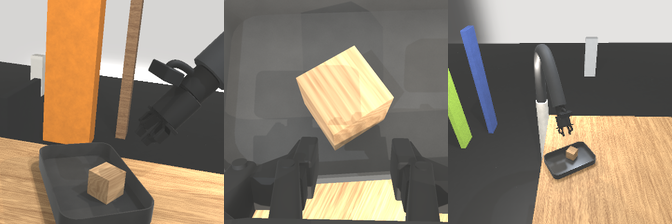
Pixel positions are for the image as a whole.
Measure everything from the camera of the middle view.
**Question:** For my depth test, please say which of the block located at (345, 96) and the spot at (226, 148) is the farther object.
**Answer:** spot at (226, 148)

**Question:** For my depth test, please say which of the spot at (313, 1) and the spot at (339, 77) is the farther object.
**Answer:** spot at (313, 1)

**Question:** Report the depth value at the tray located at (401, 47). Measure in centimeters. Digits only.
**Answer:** 25.0

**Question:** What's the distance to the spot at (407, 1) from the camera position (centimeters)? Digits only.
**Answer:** 25.2

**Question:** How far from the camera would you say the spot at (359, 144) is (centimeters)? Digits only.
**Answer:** 22.0

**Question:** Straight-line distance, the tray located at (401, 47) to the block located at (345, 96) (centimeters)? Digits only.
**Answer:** 9.8

